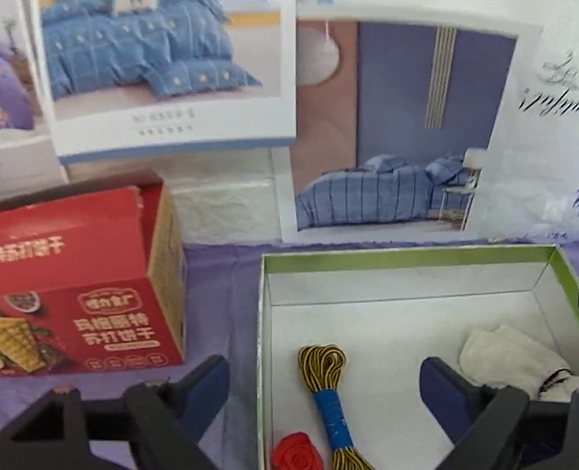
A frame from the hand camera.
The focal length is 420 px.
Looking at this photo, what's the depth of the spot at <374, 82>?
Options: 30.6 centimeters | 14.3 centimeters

30.6 centimeters

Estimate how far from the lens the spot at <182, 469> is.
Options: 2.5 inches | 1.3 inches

2.5 inches

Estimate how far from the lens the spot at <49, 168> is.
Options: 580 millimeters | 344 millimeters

344 millimeters

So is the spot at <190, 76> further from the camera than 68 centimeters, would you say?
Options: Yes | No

No

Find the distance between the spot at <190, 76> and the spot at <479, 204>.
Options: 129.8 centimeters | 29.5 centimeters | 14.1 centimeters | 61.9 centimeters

29.5 centimeters

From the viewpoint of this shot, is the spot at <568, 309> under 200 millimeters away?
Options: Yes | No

No

